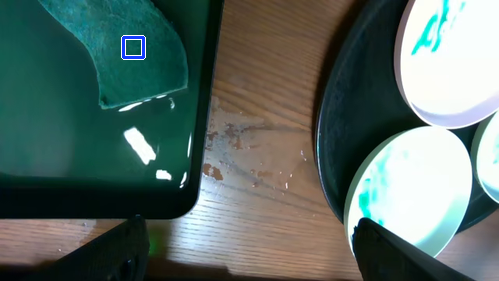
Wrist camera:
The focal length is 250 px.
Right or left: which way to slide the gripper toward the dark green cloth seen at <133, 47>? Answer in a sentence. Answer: With respect to the fingers, the dark green cloth seen at <133, 47> is located on the left.
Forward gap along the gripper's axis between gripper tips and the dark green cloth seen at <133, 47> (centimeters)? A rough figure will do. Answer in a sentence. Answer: The remaining forward travel before the fingers are even with the dark green cloth seen at <133, 47> is 11 centimetres.
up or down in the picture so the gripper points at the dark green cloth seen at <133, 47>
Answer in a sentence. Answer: As shown by the wrist cam, the gripper reaches the dark green cloth seen at <133, 47> in aim by moving up.
